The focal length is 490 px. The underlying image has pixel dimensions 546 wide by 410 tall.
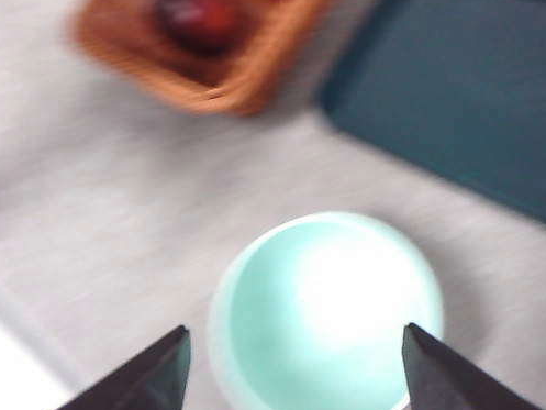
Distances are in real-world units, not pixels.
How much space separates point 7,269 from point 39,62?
0.712 feet

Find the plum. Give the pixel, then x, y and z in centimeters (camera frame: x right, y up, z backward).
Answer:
[199,15], at (-5.6, 14.4, -38.7)

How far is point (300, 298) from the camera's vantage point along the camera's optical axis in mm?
310

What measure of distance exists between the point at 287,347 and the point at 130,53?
0.972 feet

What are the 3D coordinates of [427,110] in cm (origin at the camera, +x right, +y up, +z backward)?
(10.6, 6.5, -33.9)

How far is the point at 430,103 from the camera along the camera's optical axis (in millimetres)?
340

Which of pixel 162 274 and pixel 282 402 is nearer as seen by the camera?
pixel 282 402

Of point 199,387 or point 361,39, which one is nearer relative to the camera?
point 199,387

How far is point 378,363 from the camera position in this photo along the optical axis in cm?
28.6

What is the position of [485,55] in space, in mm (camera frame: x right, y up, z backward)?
(146, 103, -339)

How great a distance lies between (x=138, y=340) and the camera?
1.158ft

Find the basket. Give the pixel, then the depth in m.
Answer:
[226,87], 0.331 m

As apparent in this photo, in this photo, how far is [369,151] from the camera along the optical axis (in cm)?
34.6

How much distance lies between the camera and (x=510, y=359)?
10.50 inches

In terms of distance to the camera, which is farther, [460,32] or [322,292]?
[460,32]

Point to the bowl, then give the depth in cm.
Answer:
(325, 329), 30.7 cm

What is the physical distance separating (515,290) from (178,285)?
22.3cm

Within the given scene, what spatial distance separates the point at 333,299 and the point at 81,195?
0.237 meters

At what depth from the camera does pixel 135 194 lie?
40.5cm

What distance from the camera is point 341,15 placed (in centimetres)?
40.1
